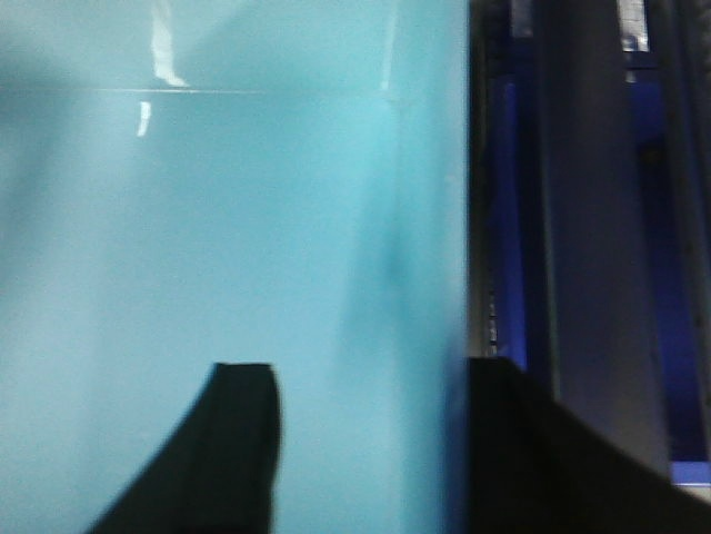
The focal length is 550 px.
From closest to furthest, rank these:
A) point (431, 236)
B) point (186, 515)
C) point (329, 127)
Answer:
point (186, 515) < point (431, 236) < point (329, 127)

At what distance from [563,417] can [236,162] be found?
0.164m

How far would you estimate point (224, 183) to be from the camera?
215 millimetres

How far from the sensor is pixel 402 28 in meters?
0.219

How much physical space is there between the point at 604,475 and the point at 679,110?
27.1cm

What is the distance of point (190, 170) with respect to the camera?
21.6cm

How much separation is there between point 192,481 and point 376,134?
178 millimetres

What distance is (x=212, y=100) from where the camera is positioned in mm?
229

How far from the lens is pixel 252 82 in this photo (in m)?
0.220

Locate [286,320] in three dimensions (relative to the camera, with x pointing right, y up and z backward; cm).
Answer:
(-2.6, -2.7, -20.9)

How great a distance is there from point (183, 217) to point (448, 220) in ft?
0.344

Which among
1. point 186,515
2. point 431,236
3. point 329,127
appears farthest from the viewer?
point 329,127

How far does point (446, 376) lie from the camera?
10.5cm

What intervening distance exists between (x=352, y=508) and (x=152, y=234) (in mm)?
129

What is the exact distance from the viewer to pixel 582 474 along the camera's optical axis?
72mm

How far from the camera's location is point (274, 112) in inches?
8.95

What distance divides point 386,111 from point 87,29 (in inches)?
4.69

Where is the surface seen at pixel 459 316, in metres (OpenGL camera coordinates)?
(0.026, -0.016, -0.138)

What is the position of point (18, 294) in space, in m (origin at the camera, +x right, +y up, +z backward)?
(-0.128, -0.017, -0.211)

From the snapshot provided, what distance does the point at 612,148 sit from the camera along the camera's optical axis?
8.82 inches

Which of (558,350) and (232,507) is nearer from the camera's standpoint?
(232,507)

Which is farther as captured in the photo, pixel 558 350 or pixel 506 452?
pixel 558 350

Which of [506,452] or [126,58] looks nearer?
[506,452]
